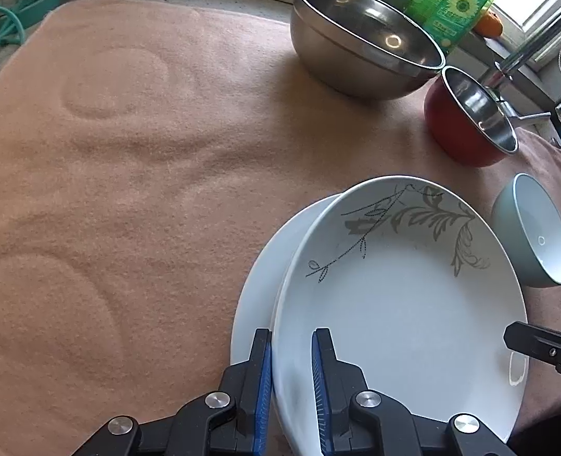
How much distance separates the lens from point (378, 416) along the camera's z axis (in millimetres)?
65

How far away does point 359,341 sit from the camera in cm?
15.3

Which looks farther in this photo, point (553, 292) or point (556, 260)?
point (553, 292)

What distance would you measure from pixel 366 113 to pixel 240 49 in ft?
0.42

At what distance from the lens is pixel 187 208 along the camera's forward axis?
0.600ft

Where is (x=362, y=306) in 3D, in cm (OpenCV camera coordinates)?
(4.3, 4.1, 16.0)

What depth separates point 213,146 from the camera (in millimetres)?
203

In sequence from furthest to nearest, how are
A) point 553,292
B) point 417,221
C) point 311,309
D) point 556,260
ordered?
point 553,292, point 556,260, point 417,221, point 311,309

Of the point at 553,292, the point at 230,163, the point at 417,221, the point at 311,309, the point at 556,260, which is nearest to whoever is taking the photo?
the point at 311,309

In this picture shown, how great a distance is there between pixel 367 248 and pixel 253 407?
116 mm

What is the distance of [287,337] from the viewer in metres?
0.13

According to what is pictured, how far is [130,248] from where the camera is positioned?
164mm

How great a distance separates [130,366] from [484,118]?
0.40 m

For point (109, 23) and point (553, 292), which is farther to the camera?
point (553, 292)

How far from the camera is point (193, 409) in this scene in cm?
7.0

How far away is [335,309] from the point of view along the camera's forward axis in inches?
6.03

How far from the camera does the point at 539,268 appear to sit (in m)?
0.19

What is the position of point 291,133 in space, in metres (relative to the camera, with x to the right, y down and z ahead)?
(0.008, -0.070, 0.228)

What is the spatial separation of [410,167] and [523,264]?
129 mm

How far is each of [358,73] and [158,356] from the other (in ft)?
0.77

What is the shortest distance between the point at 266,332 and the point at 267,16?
41.1 cm

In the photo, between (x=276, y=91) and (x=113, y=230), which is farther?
(x=276, y=91)

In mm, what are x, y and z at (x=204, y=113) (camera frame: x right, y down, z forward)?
(-54, -82, 213)
